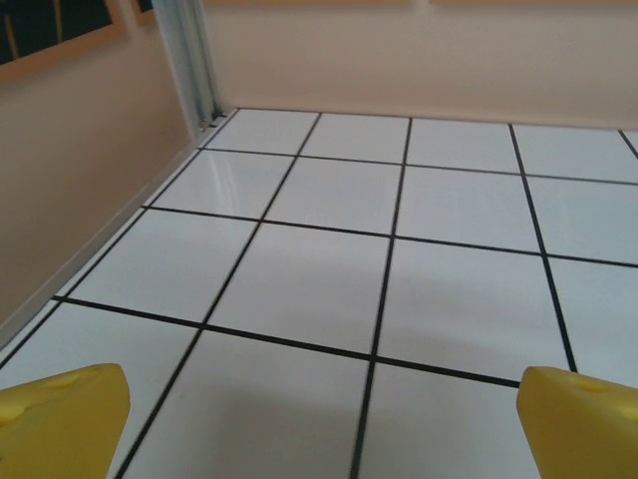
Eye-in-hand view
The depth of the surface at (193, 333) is 22.6 centimeters.
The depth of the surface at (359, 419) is 18.4 centimeters.
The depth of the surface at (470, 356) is 20.6 centimeters.
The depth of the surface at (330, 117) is 43.5 centimeters.
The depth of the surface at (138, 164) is 40.2 centimeters.
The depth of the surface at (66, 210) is 32.3 centimeters.
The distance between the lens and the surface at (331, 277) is 25.3 centimeters.
